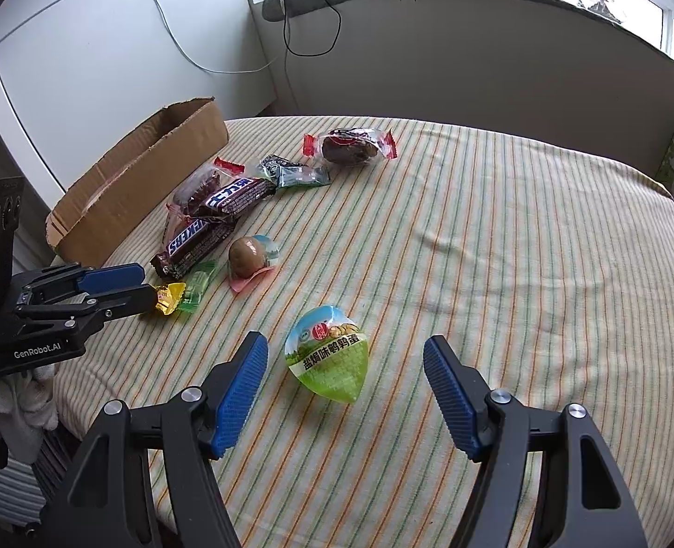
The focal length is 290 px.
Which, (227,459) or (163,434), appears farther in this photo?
(227,459)

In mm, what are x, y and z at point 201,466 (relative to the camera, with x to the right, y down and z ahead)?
(-31, 44, 49)

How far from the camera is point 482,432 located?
0.205 ft

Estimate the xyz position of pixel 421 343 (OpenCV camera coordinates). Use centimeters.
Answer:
(4.4, 3.7, 14.4)

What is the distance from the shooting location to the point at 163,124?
354 mm

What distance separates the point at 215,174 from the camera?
22.6 centimetres

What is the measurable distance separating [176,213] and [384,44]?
0.582 metres

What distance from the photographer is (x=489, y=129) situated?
0.541 m

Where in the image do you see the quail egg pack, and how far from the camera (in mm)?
(328, 353), 130 mm

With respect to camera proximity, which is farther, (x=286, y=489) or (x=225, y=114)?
(x=225, y=114)

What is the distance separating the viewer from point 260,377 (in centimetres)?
10.8

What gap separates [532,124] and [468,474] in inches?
27.09

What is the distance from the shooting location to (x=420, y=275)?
16.8 cm

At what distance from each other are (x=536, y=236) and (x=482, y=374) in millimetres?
111

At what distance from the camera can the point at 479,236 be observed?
17.6cm

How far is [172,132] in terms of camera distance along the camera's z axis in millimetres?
243

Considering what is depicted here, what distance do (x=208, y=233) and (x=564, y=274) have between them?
258 millimetres
